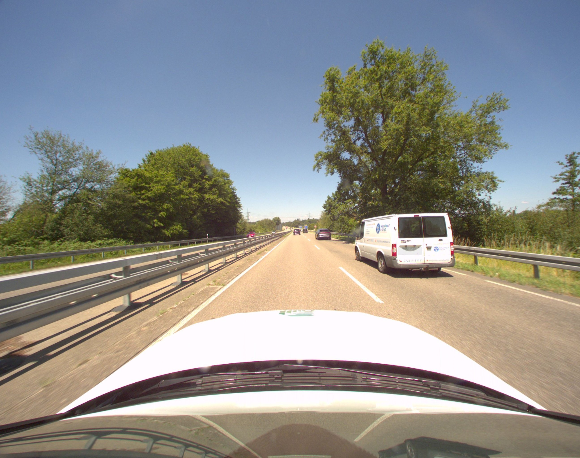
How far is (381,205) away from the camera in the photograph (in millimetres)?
20550

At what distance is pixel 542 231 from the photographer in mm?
18403

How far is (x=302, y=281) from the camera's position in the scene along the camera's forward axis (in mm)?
6300

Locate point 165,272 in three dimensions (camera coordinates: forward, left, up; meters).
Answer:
(5.34, 3.16, -1.09)

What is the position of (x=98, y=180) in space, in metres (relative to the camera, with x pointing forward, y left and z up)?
(20.65, 18.61, 4.43)

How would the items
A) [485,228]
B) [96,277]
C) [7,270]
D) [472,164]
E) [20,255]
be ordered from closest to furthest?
[96,277] < [7,270] < [20,255] < [472,164] < [485,228]

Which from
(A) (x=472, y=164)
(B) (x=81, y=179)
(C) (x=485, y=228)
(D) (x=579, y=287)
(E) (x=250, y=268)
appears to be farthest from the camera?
(B) (x=81, y=179)

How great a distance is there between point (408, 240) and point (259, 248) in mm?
14039

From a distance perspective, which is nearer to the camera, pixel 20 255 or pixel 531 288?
pixel 531 288

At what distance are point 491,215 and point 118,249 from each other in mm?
29930

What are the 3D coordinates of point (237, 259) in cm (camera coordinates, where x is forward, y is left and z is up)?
(1148, 300, -166)

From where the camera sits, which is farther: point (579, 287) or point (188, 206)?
point (188, 206)

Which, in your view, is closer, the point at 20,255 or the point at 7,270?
the point at 7,270

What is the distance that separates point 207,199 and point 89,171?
17.1m

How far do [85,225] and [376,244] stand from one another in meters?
23.3

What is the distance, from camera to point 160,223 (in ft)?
82.5

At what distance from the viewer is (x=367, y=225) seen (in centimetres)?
894

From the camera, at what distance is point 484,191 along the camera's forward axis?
16.3 meters

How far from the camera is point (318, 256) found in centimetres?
1208

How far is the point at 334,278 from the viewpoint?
6.56 m

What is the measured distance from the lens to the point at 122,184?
2280 cm

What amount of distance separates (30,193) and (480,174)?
3653cm

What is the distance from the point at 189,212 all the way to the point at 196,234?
12.1 ft
